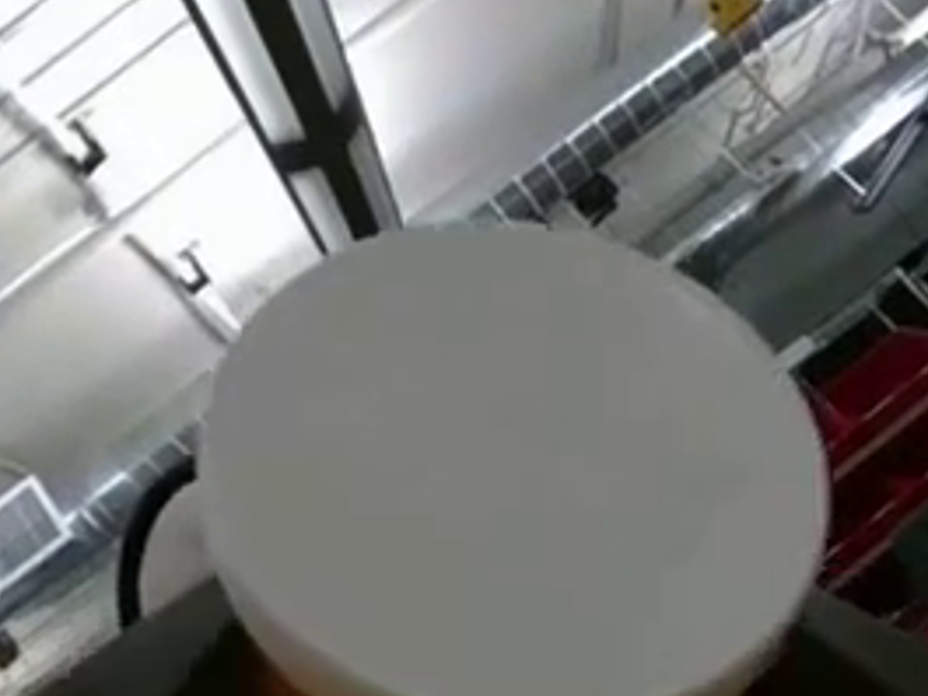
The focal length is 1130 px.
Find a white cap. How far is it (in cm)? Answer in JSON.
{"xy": [523, 498], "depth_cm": 8.0}
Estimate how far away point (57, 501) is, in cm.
416.6
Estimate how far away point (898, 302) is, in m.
4.800
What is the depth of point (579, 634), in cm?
7.5
